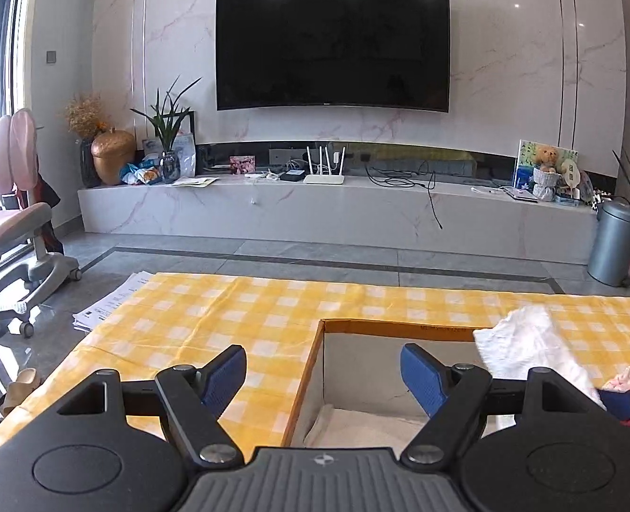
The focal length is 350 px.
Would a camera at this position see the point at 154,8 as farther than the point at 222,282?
Yes

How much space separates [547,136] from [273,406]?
190.3cm

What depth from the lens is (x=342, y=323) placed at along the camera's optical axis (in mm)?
281

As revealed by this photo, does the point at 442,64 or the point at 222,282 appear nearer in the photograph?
the point at 222,282

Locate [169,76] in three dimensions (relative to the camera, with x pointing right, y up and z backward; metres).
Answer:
(-0.843, 1.040, -1.742)

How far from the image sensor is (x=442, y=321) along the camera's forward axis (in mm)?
453

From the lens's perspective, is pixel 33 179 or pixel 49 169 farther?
pixel 49 169

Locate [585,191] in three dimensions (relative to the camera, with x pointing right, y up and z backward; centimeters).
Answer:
(145.6, 36.1, -148.4)

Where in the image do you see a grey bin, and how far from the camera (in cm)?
(612, 244), 124.5 cm

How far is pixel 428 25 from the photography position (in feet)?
4.393

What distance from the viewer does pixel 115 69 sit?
176.4cm

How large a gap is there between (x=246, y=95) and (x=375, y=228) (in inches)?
36.63

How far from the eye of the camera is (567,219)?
141.9cm

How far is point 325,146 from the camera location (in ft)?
5.787

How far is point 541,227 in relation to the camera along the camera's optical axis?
1465mm

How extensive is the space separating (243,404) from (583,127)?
6.789 feet

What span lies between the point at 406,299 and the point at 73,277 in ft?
4.987

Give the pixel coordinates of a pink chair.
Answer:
(14,216)

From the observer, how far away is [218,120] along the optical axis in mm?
1812
